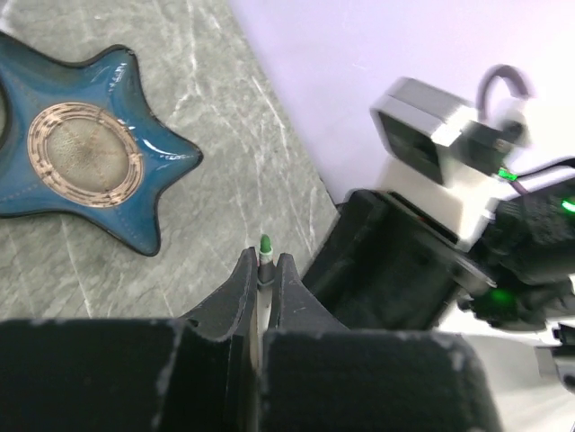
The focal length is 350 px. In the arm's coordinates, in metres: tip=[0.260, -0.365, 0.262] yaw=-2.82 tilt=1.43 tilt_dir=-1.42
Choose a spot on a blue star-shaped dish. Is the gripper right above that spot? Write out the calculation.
Blue star-shaped dish: at (86, 152)
Going straight down, the gripper lands at: (53, 321)
Error right in the image ≈ -0.020 m, after correcting for the viewing angle (in raw pixels, the point is right of the landing spot)
Error up in the image ≈ 0.154 m
Image right, in the arm's axes = (cos(yaw), sin(yaw)) = (cos(-2.82), sin(-2.82)) = (-0.949, -0.316)
Image up, in the arm's axes = (-sin(yaw), cos(yaw)) = (0.316, -0.949)
Move = error right × image right + error up × image up = -0.020 × (-0.949, -0.316) + 0.154 × (0.316, -0.949) = (0.068, -0.140) m
New position = tip + move = (0.260, -0.365) + (0.068, -0.140) = (0.328, -0.505) m
Length of the move = √(0.068² + (-0.140)²) = 0.156 m
Lined up (within 0.02 m)? 0.156 ≥ 0.02, so no
